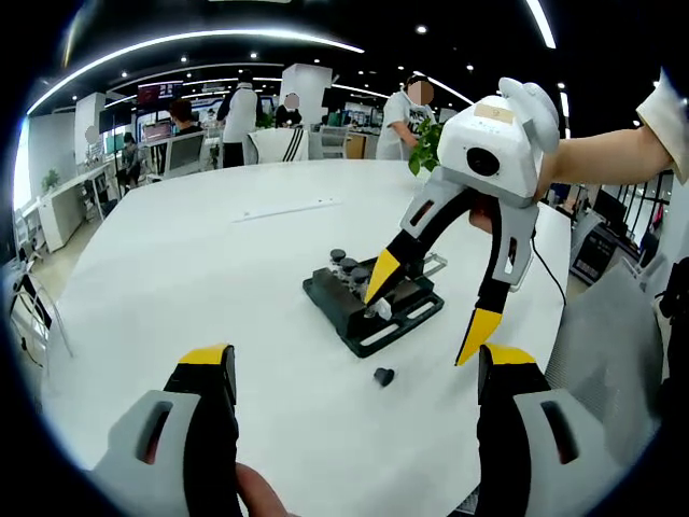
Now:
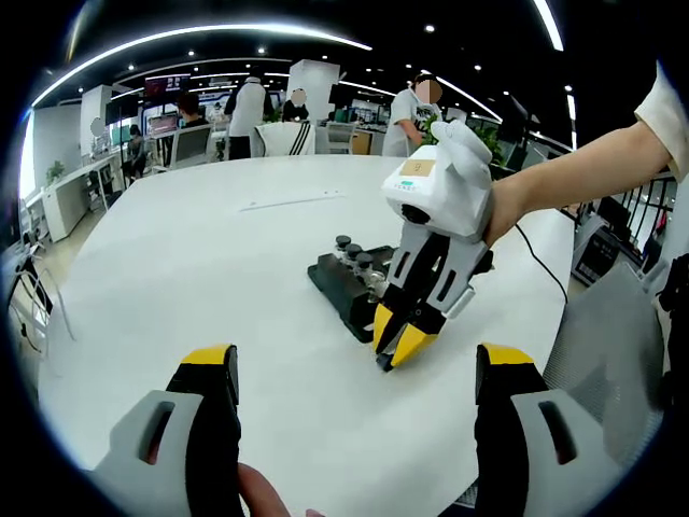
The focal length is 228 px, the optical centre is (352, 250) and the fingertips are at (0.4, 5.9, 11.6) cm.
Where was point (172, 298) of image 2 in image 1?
[168, 312]
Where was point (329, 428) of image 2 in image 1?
[328, 440]
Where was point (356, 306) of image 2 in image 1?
[353, 322]
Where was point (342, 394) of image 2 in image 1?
[340, 408]
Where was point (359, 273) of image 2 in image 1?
[354, 288]
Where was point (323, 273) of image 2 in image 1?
[318, 287]
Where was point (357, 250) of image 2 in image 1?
[353, 265]
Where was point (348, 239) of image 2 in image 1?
[342, 253]
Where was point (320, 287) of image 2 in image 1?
[316, 301]
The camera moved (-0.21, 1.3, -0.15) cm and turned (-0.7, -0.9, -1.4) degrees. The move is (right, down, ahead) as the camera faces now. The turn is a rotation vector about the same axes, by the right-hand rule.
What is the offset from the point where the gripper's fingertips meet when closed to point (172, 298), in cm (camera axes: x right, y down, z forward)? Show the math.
Same point in image 1: (168, 312)
Lens distortion: too large to triangulate
Depth ≈ 22.7 cm
Right of the camera ≈ -23.6 cm
Down from the camera ≈ 6.3 cm
Offset = (right, down, depth) - fingertips = (-23.6, 6.3, 22.7) - (0.4, 5.9, 11.6) = (-24.0, 0.4, 11.1) cm
Between the fingers? no
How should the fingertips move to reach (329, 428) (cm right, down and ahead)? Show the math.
Same point in image 1: (328, 440)
Lens distortion: too large to triangulate
Depth ≈ 14.5 cm
Right of the camera ≈ -1.8 cm
Down from the camera ≈ 14.5 cm
Offset = (right, down, depth) - fingertips = (-1.8, 14.5, 14.5) - (0.4, 5.9, 11.6) = (-2.2, 8.6, 2.9) cm
Between the fingers? no
